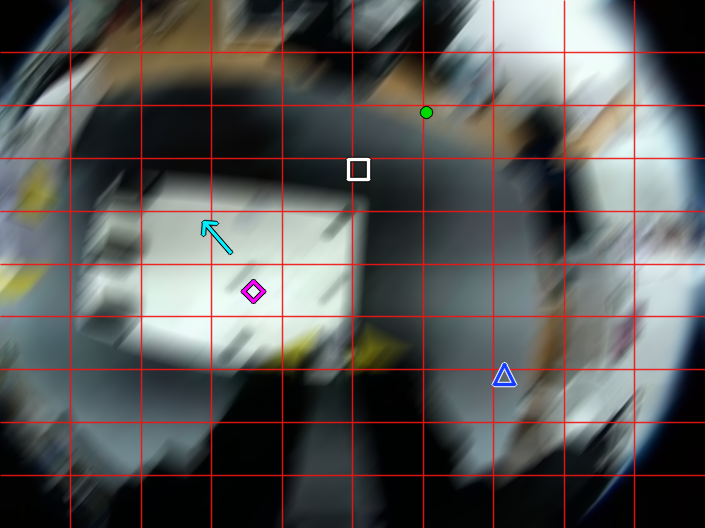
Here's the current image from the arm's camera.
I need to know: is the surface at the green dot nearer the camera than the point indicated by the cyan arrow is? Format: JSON {"result": false}
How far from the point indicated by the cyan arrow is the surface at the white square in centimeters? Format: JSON {"result_cm": 16.8}
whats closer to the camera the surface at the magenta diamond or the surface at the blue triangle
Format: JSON {"result": "surface at the magenta diamond"}
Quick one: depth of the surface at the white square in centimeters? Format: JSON {"result_cm": 24.3}
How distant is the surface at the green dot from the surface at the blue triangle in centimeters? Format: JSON {"result_cm": 161.5}
